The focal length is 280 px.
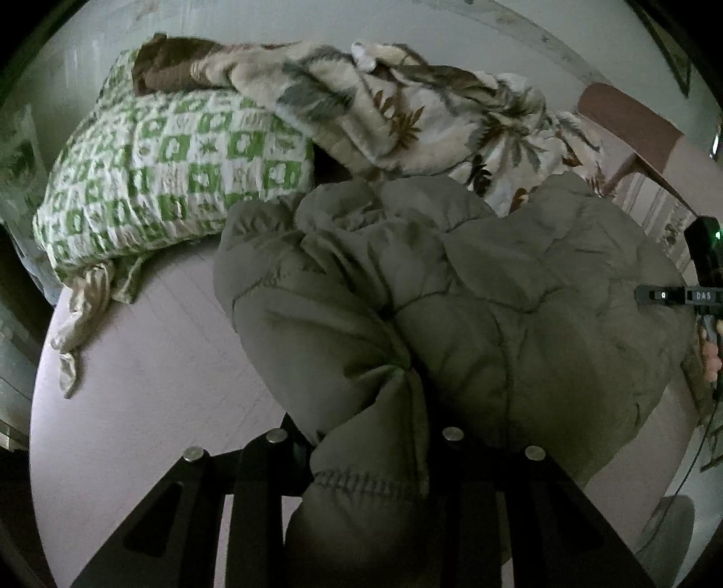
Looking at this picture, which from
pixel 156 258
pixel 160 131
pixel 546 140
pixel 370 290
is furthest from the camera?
pixel 546 140

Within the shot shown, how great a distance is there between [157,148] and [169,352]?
26.0cm

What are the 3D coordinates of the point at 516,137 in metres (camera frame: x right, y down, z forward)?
(0.342, -0.379, 0.450)

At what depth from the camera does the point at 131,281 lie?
31.7 centimetres

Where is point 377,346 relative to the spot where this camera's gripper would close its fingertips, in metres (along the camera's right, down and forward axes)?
(0.007, -0.021, -0.023)

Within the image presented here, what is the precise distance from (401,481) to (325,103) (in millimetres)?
380

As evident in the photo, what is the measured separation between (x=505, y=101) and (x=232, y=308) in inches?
28.23

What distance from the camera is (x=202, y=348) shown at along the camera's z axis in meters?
0.303

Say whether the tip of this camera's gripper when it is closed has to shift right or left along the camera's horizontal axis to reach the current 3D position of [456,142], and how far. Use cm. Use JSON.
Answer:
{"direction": "right", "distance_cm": 16.8}

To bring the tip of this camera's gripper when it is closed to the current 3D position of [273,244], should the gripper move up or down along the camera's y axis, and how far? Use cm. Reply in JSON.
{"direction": "up", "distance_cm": 7.0}

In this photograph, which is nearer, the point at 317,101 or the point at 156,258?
the point at 317,101

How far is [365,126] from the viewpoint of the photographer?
0.336m

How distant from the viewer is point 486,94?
1.332ft

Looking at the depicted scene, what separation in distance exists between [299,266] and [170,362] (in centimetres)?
27.2

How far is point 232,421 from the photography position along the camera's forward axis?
26.0 centimetres

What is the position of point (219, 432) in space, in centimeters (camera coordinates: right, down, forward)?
(-14.9, 12.8, 24.9)

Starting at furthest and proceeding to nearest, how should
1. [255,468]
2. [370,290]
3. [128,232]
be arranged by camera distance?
[128,232] > [370,290] > [255,468]

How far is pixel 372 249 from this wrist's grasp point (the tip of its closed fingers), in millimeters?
72

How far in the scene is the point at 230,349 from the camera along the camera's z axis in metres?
0.309

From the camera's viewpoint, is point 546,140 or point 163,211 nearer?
point 163,211

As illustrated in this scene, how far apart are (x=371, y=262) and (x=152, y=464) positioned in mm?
311

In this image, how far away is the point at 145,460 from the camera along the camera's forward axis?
208 mm

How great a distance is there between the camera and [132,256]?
0.324 meters

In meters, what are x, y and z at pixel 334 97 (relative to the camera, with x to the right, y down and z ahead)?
(-0.034, -0.284, 0.290)

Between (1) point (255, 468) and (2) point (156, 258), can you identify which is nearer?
(1) point (255, 468)

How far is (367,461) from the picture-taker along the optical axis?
75 millimetres

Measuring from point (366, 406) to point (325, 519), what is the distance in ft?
0.137
